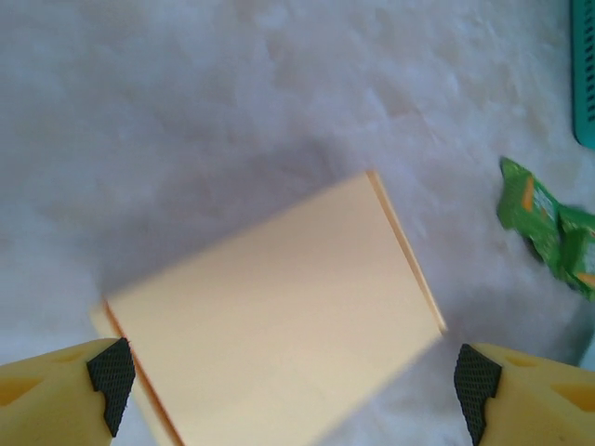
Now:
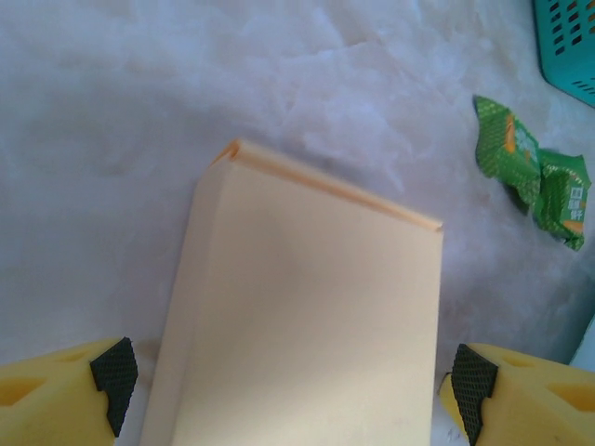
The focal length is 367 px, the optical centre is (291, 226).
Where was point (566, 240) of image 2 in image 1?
[582, 291]
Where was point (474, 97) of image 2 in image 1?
[501, 158]
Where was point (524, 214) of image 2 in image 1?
[541, 264]
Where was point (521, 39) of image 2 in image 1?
[555, 104]
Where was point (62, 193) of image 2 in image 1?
[180, 225]
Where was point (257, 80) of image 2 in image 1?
[316, 146]
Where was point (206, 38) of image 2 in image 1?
[282, 116]
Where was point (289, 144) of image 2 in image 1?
hidden
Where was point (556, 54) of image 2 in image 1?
[588, 120]
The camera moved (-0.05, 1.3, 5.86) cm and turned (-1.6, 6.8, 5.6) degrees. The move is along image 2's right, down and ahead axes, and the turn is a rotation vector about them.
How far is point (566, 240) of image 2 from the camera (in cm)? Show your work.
Same point in image 1: (582, 291)
Lens distortion: small
Corrected for the turn = (582, 291) rotated by (1.6, -6.8, -5.6) degrees = (520, 251)
Disparity in x = 520 - 566 = -46 px
Pixels from centre = 520 - 291 = 229 px
Depth = (focal length * move right - pixels from centre * move ahead) / disparity = (367 * (-0.05) - 229 * 5.86) / (-46) = (-18.35 - 1341.94) / (-46) = -1360.29 / (-46) = 29.6 cm
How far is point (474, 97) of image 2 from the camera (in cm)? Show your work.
Same point in image 1: (501, 158)
Lens distortion: small
Corrected for the turn = (501, 158) rotated by (1.6, -6.8, -5.6) degrees = (440, 134)
Disparity in y = 134 - 97 = 37 px
Pixels from centre = 134 - 226 = -92 px
Depth = (focal length * move down - pixels from centre * move ahead) / disparity = (367 * 1.3 - (-92) * 5.86) / 37 = (477.1 - (-539.12)) / 37 = 1016.22 / 37 = 27.5 cm
